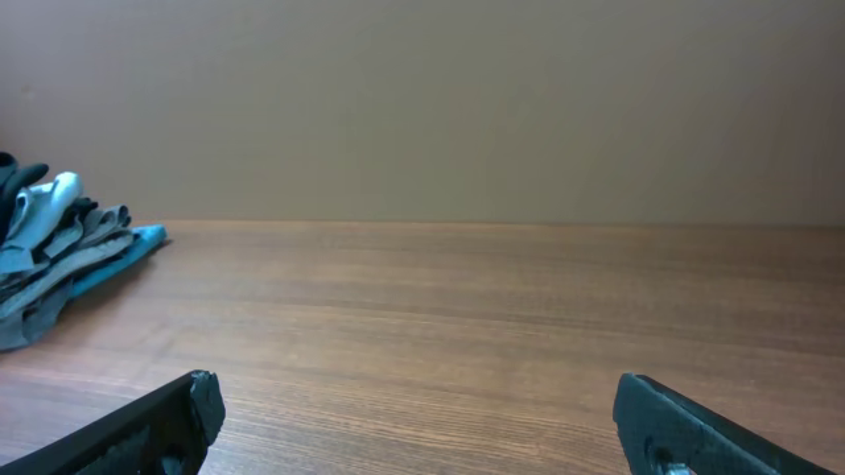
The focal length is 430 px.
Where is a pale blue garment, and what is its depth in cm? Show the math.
Pixel: (151, 235)
Edges: (71, 292), (161, 225)
Size in pixels = sqrt((161 - 71)**2 + (292 - 225)**2) = 112 px
Physical size ~ 16.1 cm
Distance from the camera = focal length * physical size / size in pixels = 430 * 16.1 / 112 = 61.8 cm
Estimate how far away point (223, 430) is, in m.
0.327
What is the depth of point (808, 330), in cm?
36.1
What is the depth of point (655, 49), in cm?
47.3
